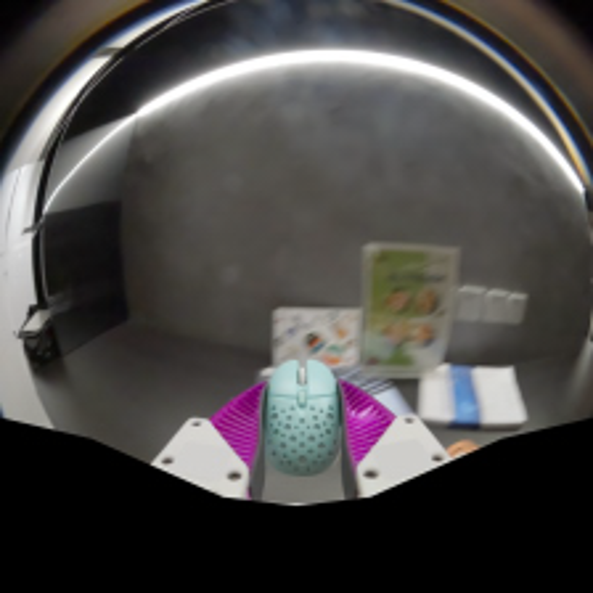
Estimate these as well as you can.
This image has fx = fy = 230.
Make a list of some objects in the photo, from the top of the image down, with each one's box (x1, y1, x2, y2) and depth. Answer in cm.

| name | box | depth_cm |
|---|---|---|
| white wall socket | [455, 286, 487, 323] | 48.8 |
| white patterned box | [273, 307, 360, 368] | 57.3 |

